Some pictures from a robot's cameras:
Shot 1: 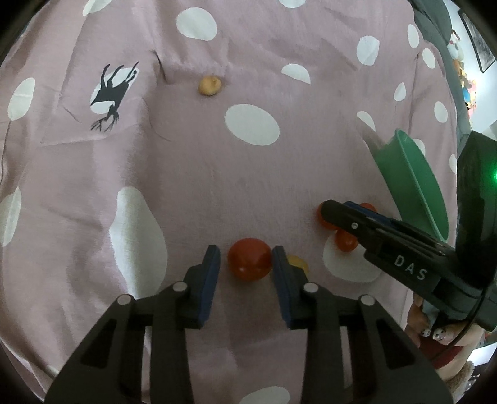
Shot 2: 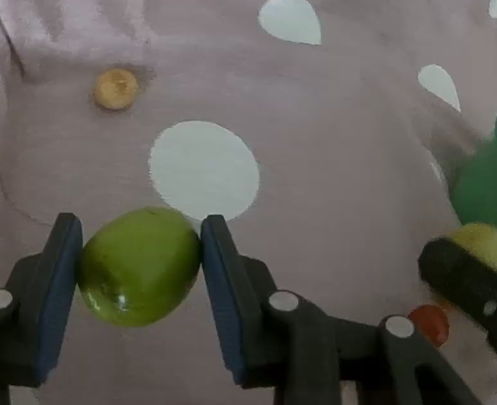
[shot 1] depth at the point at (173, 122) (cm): 17
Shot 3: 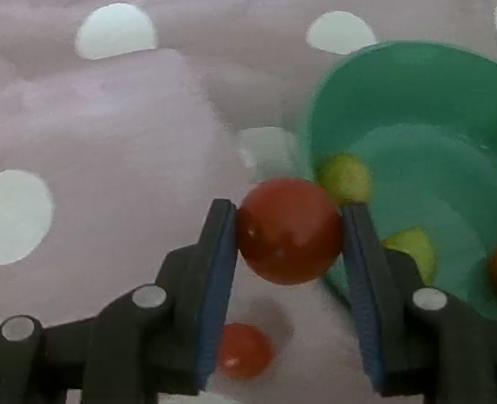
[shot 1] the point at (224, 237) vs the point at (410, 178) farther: point at (410, 178)
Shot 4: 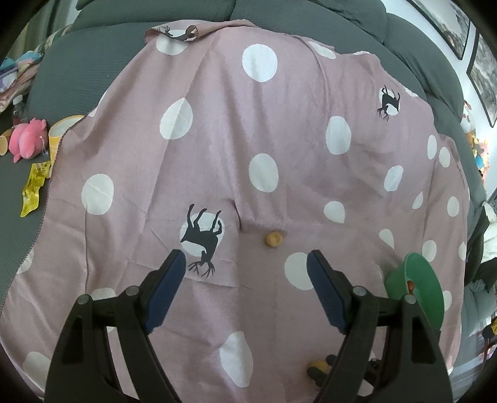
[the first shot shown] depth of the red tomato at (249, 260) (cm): 12
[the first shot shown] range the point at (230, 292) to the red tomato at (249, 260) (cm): 3
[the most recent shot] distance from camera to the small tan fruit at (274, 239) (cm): 30
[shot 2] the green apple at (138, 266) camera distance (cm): 10
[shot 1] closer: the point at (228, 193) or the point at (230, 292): point at (230, 292)
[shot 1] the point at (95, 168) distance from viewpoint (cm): 12
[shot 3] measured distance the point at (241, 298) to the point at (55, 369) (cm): 17
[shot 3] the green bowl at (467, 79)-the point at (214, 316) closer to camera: point at (214, 316)
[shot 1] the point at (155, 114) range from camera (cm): 16
